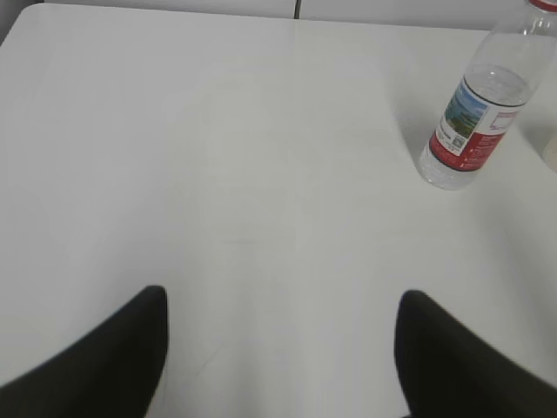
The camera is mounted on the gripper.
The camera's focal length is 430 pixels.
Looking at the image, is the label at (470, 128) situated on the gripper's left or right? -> right
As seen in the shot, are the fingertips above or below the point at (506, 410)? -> above
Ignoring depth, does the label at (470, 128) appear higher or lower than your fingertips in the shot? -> higher
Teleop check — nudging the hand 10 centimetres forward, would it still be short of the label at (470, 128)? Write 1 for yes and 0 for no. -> 1
